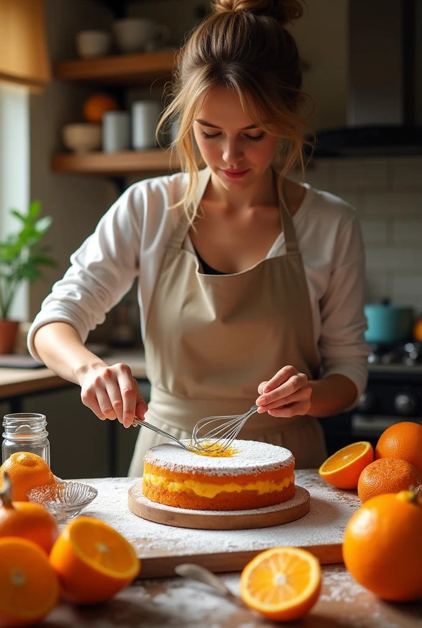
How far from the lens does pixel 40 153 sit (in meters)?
3.03

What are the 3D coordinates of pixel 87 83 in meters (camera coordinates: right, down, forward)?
(-0.54, -1.02, 3.23)

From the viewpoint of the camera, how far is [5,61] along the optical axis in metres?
2.70

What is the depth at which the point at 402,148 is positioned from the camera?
2811 millimetres

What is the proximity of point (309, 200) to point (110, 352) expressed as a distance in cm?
163

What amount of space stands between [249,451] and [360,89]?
2.17m

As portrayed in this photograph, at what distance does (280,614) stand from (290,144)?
1047mm

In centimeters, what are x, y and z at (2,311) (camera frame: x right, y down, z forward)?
(-77, -1, 270)

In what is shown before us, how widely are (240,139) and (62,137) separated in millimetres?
2005

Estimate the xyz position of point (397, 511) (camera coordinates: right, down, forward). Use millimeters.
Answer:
(205, 217, 806)

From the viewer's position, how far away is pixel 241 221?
162cm

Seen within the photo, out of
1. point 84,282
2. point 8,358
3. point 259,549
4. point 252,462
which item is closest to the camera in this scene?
point 259,549

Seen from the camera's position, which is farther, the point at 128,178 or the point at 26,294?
the point at 128,178

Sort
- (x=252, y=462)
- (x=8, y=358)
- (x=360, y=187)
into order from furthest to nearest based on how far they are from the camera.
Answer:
(x=360, y=187) → (x=8, y=358) → (x=252, y=462)

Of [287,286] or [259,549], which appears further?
[287,286]

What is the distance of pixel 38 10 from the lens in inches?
110

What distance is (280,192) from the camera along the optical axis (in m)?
1.62

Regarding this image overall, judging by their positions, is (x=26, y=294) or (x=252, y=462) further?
(x=26, y=294)

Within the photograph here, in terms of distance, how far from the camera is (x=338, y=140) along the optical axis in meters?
2.79

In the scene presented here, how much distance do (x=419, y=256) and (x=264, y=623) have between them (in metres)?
2.56

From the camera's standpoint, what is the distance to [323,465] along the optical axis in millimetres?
1245

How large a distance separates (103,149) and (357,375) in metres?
2.00

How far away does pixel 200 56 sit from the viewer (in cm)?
139
